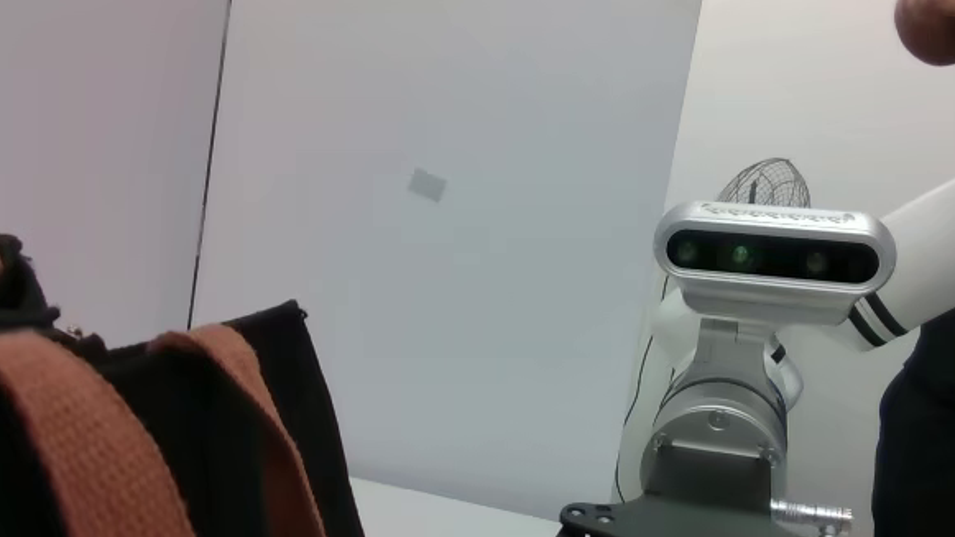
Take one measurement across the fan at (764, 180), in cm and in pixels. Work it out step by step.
True size ≈ 13.4 cm
Edges: (733, 178), (805, 184)
Size in pixels = √((805 - 733)² + (184 - 178)²) = 72 px
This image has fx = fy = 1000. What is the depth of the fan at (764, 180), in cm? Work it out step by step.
Distance from the camera = focal length · true size / size in pixels = 1000 · 13.4 / 72 = 186.1 cm
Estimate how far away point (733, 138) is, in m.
1.898
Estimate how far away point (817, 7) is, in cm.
184.8
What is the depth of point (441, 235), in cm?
88.0
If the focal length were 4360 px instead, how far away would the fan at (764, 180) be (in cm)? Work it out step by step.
Distance from the camera = focal length · true size / size in pixels = 4360 · 13.4 / 72 = 811.4 cm
